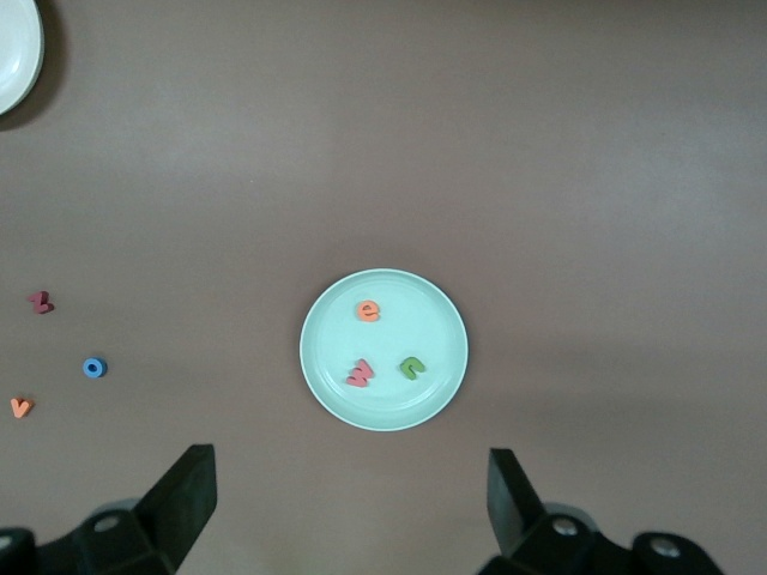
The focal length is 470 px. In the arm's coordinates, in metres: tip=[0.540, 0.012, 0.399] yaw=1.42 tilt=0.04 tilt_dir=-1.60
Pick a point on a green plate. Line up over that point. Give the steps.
Green plate: at (447, 314)
Where the gripper would land: (385, 299)
Gap right in the picture ≈ 0.072 m
Gap up in the picture ≈ -0.017 m
Picture right, in the arm's axes = (cos(yaw), sin(yaw)) = (cos(1.42), sin(1.42)) = (0.150, 0.989)
Picture up, in the arm's axes = (-sin(yaw), cos(yaw)) = (-0.989, 0.150)
Move = gap right · picture right + gap up · picture up = 0.072 · (0.150, 0.989) + (-0.017) · (-0.989, 0.150) = (0.028, 0.069) m
Target = tip + move = (0.540, 0.012) + (0.028, 0.069) = (0.568, 0.081) m
Distance to move = √(0.028² + 0.069²) = 0.074 m
Already lined up (within 0.02 m)? 0.074 ≥ 0.02, so no
